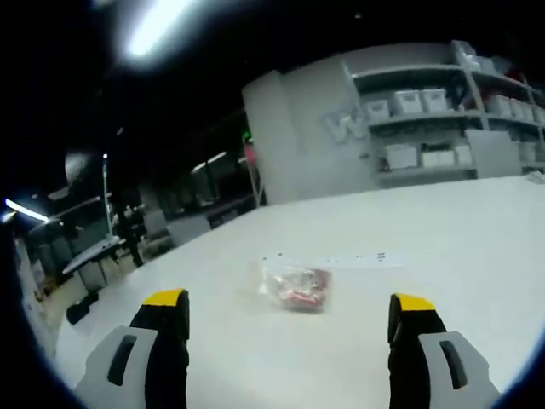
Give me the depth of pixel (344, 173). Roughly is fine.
244 centimetres

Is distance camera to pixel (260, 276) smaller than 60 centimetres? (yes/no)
yes

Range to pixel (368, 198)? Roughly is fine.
67 centimetres

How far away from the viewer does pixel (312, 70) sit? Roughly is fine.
214 centimetres

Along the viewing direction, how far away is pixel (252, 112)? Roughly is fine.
280 centimetres

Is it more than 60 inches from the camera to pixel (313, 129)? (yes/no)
yes

